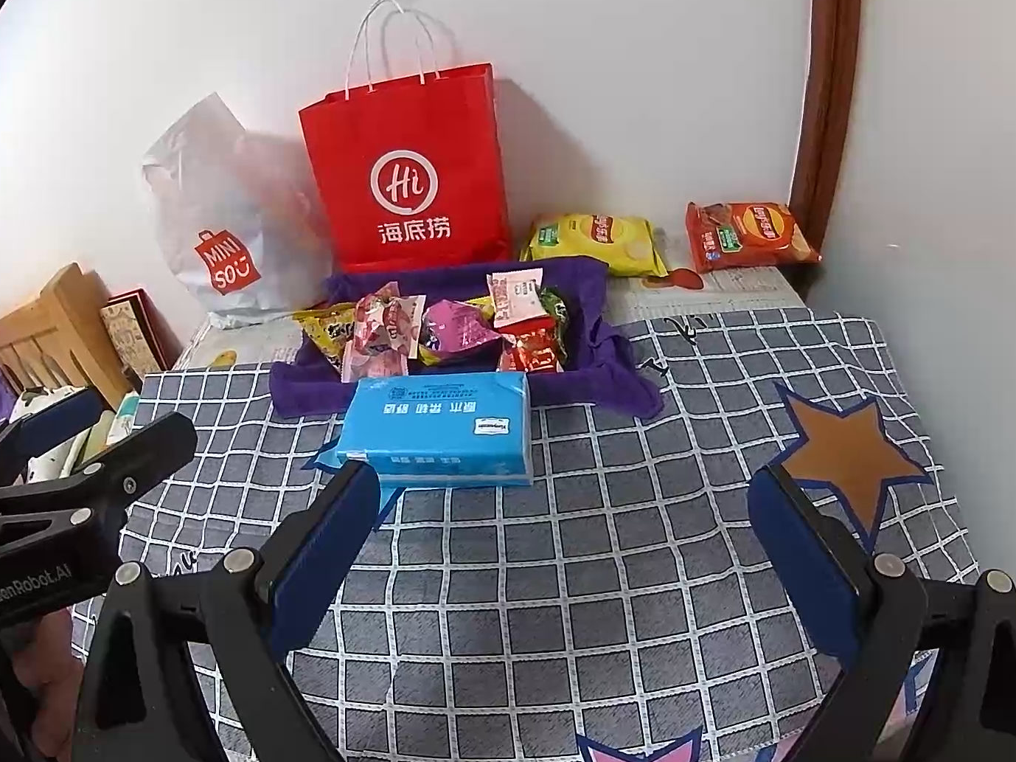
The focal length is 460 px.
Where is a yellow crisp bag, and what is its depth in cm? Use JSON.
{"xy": [618, 240], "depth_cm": 59.4}
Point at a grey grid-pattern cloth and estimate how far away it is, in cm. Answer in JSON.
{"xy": [614, 603], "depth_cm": 27.5}
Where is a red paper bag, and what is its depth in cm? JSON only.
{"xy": [405, 161], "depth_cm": 47.2}
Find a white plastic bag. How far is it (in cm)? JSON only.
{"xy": [237, 207], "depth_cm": 42.9}
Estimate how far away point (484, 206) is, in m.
0.52
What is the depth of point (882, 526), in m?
0.29
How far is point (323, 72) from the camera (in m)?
0.47
